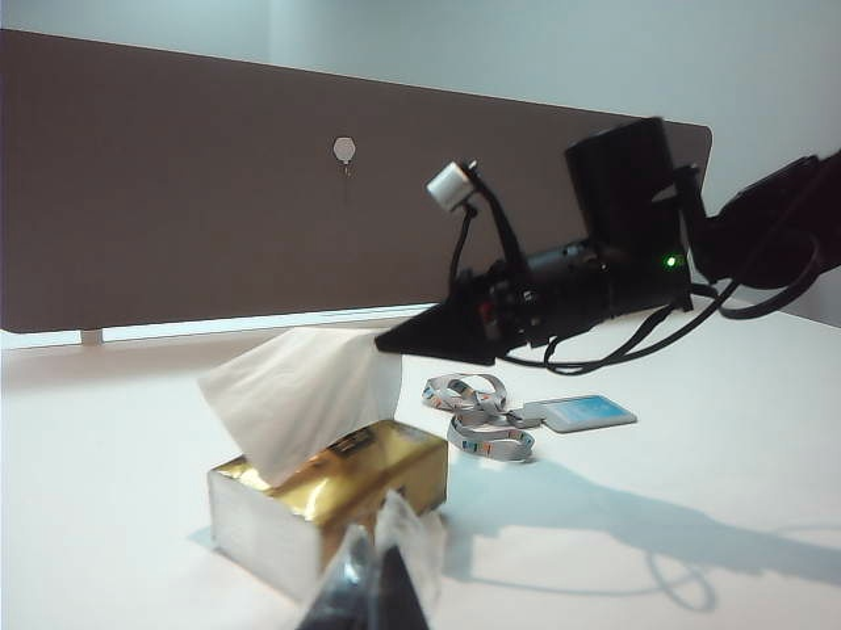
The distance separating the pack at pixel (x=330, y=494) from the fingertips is 26.6 centimeters.
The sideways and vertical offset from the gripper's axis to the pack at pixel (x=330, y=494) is 5.2 centimeters left and 18.0 centimeters down.
